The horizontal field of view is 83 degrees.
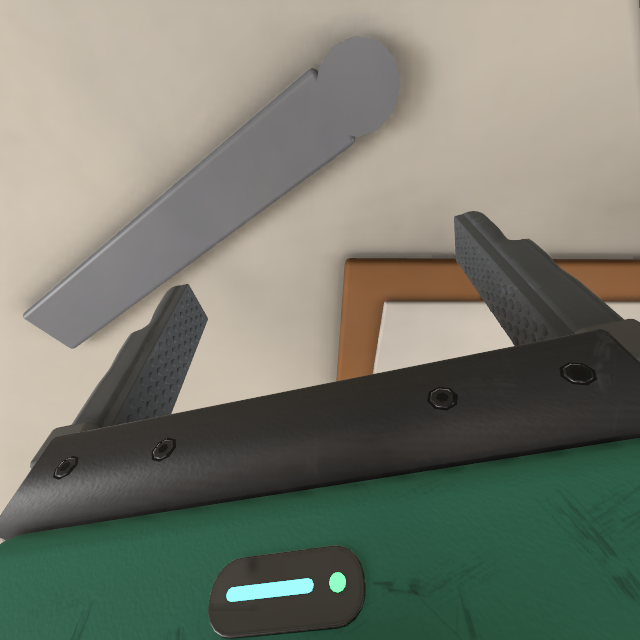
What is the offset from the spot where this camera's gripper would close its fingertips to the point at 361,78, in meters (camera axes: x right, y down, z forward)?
(0.017, -0.080, -0.003)

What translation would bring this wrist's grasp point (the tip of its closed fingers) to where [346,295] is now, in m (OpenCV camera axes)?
(0.016, 0.006, 0.066)

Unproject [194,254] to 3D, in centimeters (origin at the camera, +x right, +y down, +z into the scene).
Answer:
(-6.8, -3.6, 19.5)

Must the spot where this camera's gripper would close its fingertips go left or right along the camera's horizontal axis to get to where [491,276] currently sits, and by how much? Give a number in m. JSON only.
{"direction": "right", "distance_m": 0.052}

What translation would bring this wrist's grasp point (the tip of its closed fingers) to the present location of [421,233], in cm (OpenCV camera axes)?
(5.7, -2.8, 5.1)

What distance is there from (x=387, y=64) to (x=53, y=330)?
0.24 metres

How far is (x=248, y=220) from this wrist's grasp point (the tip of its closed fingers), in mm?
59

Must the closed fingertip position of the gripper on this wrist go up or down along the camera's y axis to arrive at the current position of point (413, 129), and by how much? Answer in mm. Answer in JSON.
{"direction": "up", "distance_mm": 70}

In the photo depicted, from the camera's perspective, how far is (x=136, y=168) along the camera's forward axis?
17.7 cm

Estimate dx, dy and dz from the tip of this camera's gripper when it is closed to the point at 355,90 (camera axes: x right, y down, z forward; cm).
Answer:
(1.5, -7.6, 0.0)

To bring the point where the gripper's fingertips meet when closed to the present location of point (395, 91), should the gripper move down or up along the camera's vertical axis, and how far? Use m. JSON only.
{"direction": "up", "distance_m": 0.076}

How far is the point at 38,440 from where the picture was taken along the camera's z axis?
0.31 m

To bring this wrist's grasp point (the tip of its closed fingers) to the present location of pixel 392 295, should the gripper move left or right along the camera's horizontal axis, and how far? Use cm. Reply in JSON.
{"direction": "right", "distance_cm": 4.4}

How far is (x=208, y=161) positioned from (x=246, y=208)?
2.7cm

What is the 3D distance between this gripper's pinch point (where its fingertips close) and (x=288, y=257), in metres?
0.06

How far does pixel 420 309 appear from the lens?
0.22 m

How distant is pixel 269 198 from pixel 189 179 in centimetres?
3.8

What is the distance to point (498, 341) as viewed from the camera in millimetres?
238

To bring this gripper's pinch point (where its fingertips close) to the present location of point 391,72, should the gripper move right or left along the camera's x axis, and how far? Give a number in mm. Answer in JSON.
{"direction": "right", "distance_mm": 29}

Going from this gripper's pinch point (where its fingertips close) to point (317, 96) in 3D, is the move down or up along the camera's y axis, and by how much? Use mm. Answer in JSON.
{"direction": "up", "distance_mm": 74}
